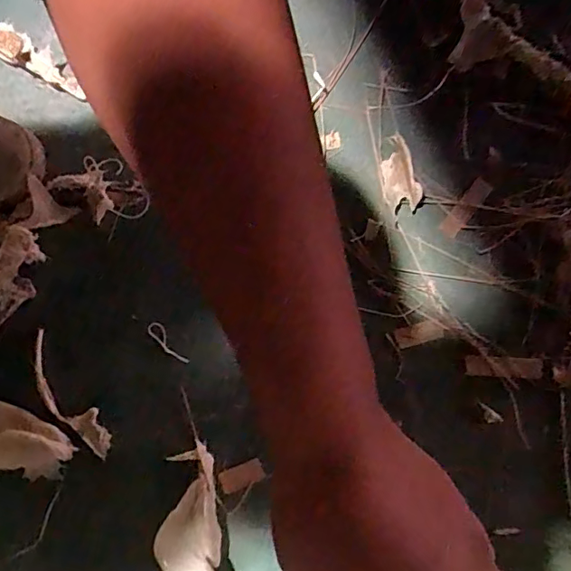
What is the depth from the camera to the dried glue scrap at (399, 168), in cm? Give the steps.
Edge pixels: (388, 137), (414, 212)
Actual span across the line of sight ≈ 7.6 cm
Apparent span = √((414 - 388)² + (212 - 137)²) = 79 px
Focal length ≈ 530 px
Depth = focal length · actual span / apparent span = 530 · 7.6 / 79 = 51.0 cm
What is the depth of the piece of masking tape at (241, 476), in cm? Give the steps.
Edge pixels: (220, 485), (263, 468)
Actual span across the line of sight ≈ 4.0 cm
Apparent span = √((263 - 220)² + (485 - 468)²) = 46 px
Depth = focal length · actual span / apparent span = 530 · 4.0 / 46 = 46.1 cm
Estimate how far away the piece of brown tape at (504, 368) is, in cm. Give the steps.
Edge pixels: (465, 365), (542, 369)
Actual span across the line of sight ≈ 6.9 cm
Apparent span = √((542 - 465)² + (369 - 365)²) = 77 px
Depth = focal length · actual span / apparent span = 530 · 6.9 / 77 = 47.5 cm
